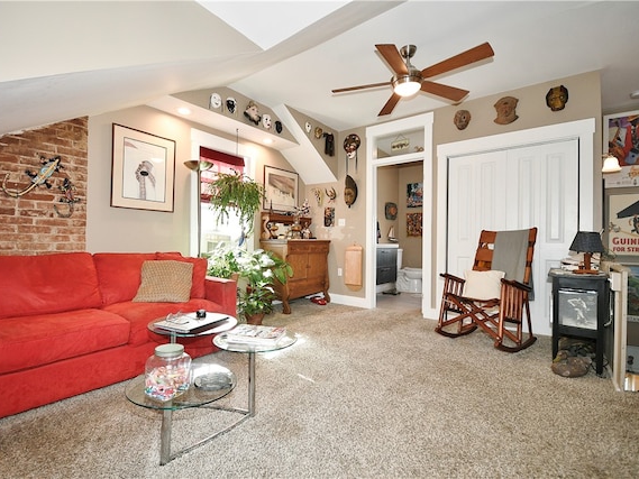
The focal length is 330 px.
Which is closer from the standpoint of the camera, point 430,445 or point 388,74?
point 430,445

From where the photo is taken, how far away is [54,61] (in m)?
1.40

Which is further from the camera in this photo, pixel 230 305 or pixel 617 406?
pixel 230 305

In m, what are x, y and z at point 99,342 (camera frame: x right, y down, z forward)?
(-1.35, 0.63, 1.96)

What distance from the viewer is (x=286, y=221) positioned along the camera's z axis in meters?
4.90

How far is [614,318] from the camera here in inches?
95.0

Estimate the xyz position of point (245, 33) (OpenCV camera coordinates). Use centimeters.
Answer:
(-51, -140, 221)

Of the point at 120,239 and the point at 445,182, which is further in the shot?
the point at 445,182

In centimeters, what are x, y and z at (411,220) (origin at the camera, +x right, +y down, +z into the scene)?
(188, -39, 683)

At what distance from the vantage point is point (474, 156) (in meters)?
3.97

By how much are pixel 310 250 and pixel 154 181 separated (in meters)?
2.19

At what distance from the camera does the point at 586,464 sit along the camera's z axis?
1.47m

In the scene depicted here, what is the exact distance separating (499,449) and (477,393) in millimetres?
598

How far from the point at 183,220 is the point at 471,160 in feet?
11.3

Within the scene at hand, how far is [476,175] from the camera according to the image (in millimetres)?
3953

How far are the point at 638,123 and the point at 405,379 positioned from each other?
4.33 m

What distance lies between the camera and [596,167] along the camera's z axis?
3.30 meters

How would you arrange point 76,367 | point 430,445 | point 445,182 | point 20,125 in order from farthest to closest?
1. point 445,182
2. point 20,125
3. point 76,367
4. point 430,445

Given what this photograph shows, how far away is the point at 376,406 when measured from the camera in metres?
1.92

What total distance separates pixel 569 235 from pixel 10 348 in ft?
14.9

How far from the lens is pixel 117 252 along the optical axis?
2965 millimetres

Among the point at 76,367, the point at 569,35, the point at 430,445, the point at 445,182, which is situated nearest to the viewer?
the point at 430,445

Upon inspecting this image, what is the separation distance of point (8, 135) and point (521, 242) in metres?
4.50
